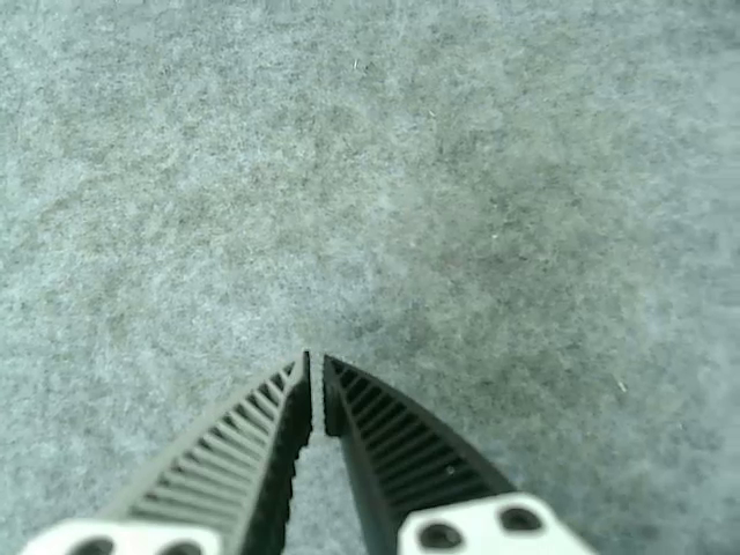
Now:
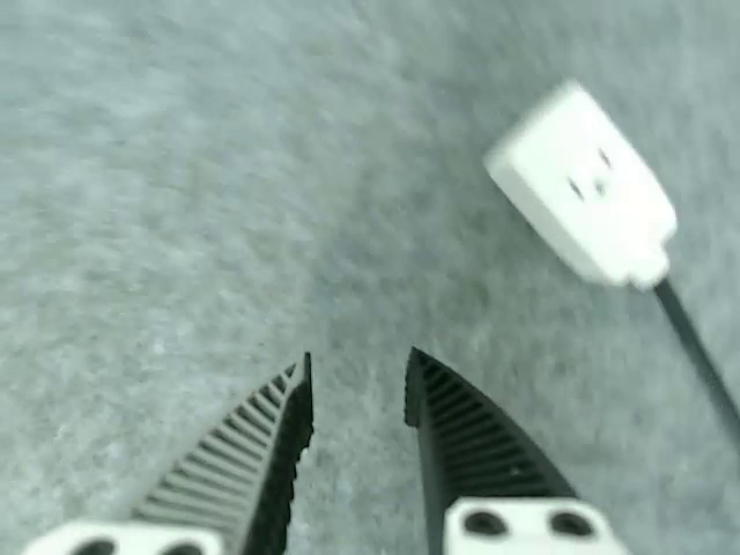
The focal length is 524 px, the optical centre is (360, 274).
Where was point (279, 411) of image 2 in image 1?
on the gripper
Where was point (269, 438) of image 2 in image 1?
on the gripper
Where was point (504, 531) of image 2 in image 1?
on the gripper
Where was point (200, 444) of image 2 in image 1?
on the gripper
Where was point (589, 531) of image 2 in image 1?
on the gripper
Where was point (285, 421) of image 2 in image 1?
on the gripper
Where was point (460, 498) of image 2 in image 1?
on the gripper
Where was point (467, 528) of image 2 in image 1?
on the gripper
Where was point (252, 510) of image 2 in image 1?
on the gripper
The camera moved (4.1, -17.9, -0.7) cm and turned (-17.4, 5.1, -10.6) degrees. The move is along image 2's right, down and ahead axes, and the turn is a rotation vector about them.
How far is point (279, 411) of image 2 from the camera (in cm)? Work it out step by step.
In image 1: it moves with the camera, so can't triangulate
Depth ≈ 10.3 cm
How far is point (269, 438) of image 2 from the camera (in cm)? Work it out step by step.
In image 1: it moves with the camera, so can't triangulate
Depth ≈ 9.5 cm
